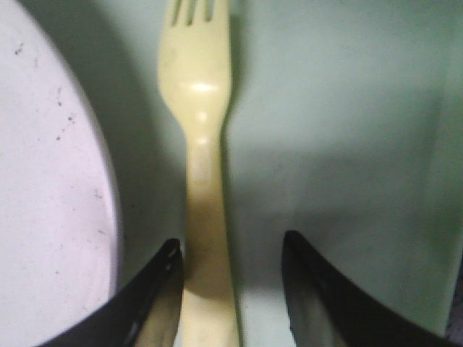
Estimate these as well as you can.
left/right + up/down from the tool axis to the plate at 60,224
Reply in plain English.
Shift it 0.065 m left and 0.004 m up.
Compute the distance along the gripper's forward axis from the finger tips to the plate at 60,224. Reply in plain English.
Roughly 0.018 m ahead of the tips.
